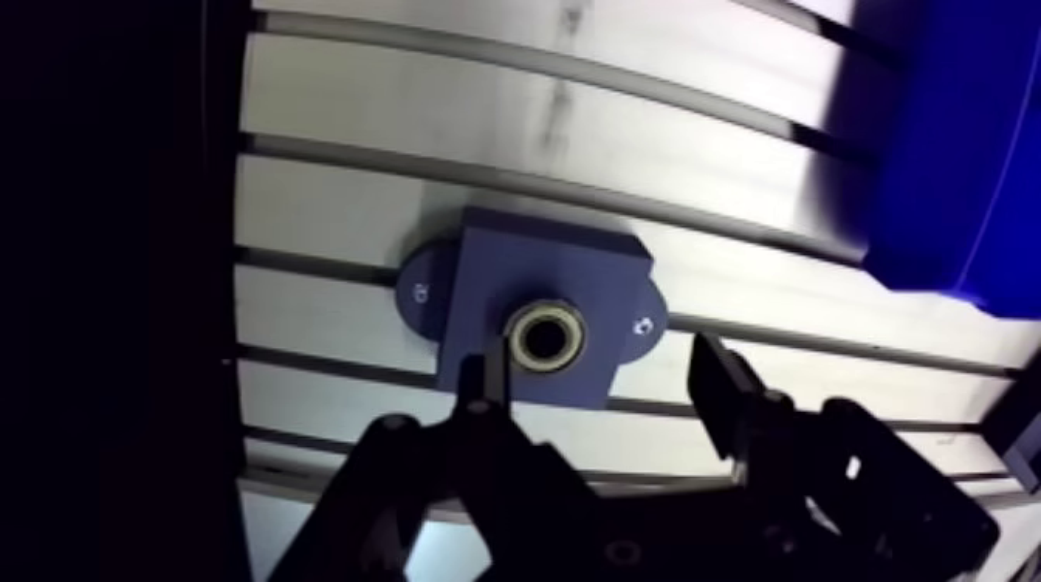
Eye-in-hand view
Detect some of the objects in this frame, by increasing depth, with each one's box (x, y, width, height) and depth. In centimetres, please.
blue mounting block: [864, 0, 177, 319], 18.4 cm
blue mounting block: [397, 207, 271, 202], 23.3 cm

